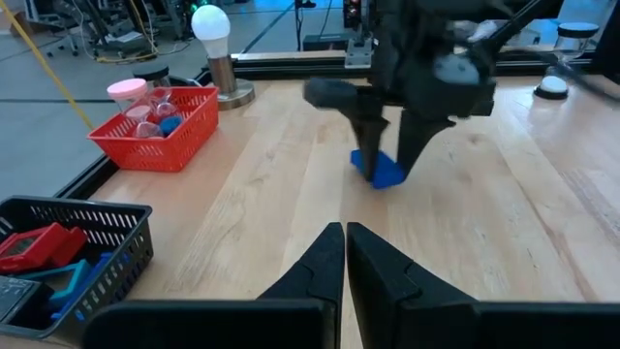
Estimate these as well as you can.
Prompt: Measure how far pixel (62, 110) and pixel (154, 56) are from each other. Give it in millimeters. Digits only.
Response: 1142

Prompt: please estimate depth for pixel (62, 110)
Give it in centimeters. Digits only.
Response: 257.8

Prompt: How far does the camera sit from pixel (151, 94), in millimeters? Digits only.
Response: 426

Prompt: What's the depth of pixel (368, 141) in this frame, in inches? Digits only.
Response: 11.7

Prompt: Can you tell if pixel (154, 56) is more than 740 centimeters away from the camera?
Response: No.

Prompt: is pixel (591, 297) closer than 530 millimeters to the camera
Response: Yes.

